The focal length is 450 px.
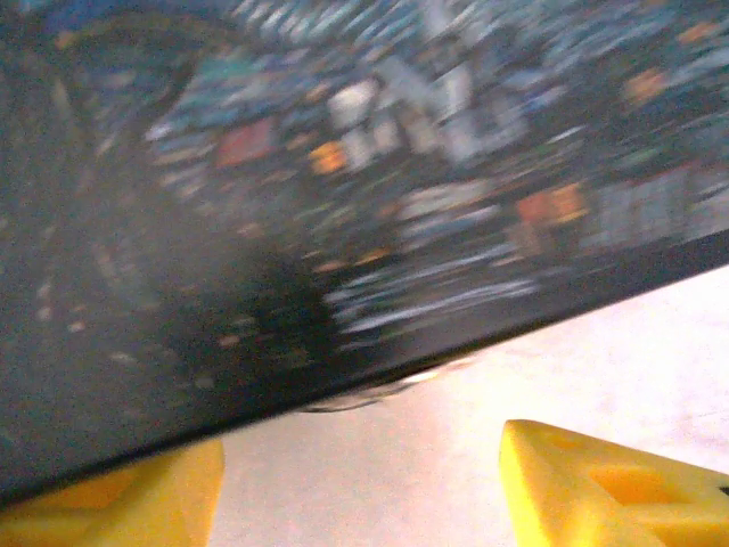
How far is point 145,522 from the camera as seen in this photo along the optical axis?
6.1 centimetres

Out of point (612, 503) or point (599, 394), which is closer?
point (612, 503)

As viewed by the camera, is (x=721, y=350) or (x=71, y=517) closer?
(x=71, y=517)

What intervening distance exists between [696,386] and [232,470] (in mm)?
156

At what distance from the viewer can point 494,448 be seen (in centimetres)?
13.9

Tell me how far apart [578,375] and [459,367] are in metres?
0.041

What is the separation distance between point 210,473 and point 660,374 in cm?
14.7

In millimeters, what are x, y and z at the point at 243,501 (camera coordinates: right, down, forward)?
(-33, 64, 126)

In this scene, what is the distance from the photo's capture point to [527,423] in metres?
0.087

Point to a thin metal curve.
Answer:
(365,394)

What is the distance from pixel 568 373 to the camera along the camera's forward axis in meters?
0.146

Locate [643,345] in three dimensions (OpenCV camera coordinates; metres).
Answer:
(0.098, 0.024, 0.152)

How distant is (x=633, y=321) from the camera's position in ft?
0.500

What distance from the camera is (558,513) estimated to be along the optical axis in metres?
0.069

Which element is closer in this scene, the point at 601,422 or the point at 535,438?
the point at 535,438

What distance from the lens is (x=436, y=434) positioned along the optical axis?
0.449 ft

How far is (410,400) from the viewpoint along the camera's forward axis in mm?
137
